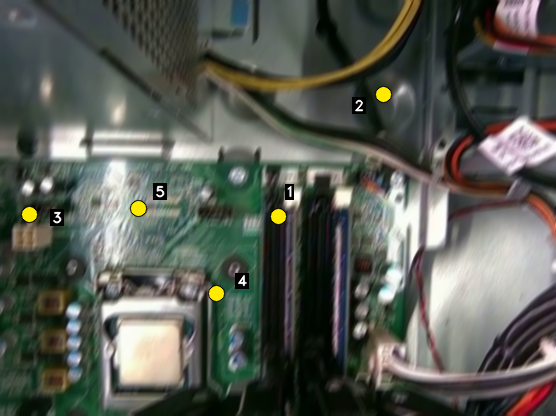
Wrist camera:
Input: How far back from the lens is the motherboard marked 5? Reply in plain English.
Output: I'd estimate 171 millimetres.
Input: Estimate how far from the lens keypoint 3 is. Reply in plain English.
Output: Keypoint 3 sits about 165 millimetres away.
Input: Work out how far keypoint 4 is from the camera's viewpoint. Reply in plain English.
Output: Somewhere near 175 millimetres.
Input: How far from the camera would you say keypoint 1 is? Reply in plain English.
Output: It's roughly 169 millimetres from the lens.
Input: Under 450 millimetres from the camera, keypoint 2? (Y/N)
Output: Y
